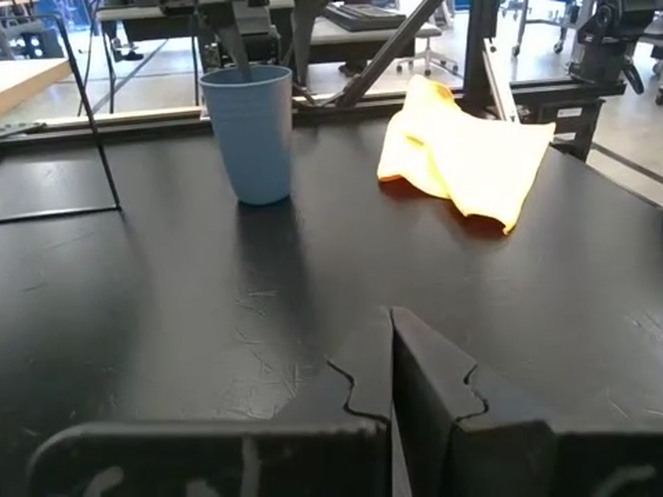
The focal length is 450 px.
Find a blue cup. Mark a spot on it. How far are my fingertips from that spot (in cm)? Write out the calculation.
Where the fingertips would meet: at (390, 331), depth ≈ 11.0 cm
Blue cup: at (249, 104), depth ≈ 39.1 cm
Ahead = object depth − fingertip depth = 39.1 − 11.0 = 28.1 cm
Right of the fingertips ≈ -9.7 cm
Down from the fingertips ≈ -15.0 cm
Total distance = √(ahead² + right² + down²) = √(28.1² + (-9.7)² + (-15.0)²) = 33.3 cm
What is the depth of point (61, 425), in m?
0.245
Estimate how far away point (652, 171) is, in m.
2.352
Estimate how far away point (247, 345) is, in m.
0.292
